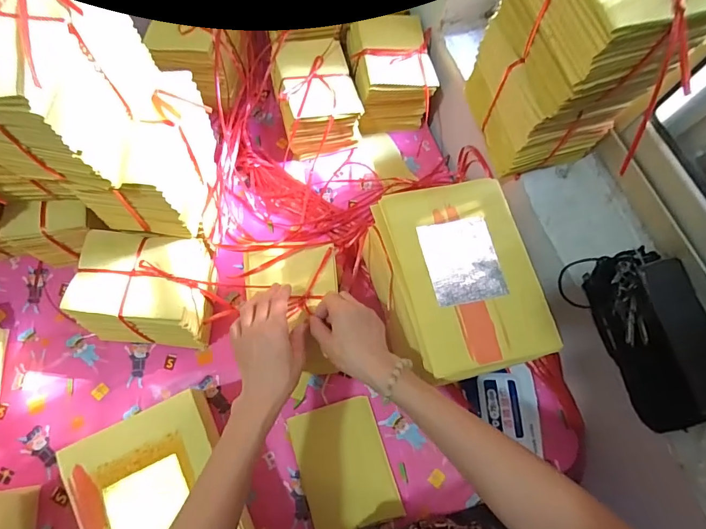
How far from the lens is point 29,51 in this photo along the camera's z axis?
29.0cm

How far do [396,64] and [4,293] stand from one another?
0.748 meters

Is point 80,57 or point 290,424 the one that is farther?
point 290,424

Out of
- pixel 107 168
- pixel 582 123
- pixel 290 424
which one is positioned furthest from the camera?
pixel 290 424

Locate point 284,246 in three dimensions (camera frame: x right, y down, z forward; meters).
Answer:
(-0.096, -0.025, 0.559)

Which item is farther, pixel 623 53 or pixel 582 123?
pixel 582 123

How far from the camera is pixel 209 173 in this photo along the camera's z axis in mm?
602

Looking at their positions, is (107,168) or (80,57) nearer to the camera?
(80,57)

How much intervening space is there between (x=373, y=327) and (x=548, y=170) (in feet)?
1.207

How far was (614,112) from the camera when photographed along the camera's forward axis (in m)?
0.531

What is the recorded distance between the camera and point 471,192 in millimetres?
566

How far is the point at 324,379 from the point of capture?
0.623m

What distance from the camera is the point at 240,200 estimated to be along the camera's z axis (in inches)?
27.84

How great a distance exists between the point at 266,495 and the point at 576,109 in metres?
0.620

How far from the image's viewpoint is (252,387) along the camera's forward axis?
416 millimetres

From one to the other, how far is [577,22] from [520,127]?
143 millimetres

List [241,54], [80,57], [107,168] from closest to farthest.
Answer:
1. [80,57]
2. [107,168]
3. [241,54]

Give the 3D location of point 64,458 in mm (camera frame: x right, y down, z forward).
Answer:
(-329, 221, 439)

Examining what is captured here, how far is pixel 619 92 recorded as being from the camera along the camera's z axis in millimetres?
481

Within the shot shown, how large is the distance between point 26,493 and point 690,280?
86.6cm

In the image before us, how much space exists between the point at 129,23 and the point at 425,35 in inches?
20.86

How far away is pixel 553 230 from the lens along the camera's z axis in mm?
601

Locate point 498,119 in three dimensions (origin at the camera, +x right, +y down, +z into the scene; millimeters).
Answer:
(196, -199, 587)
